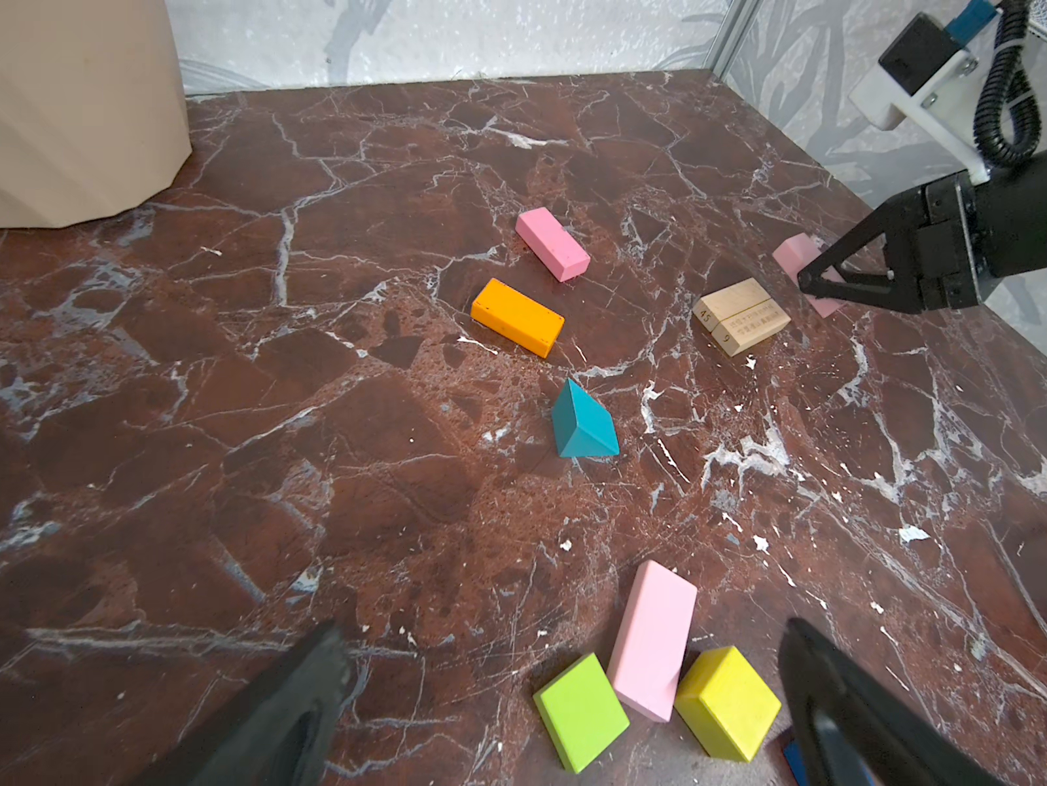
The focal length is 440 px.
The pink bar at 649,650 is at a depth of 21.0 centimetres.
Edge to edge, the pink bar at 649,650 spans 3.4 centimetres.
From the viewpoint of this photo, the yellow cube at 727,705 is 19.4 centimetres away.
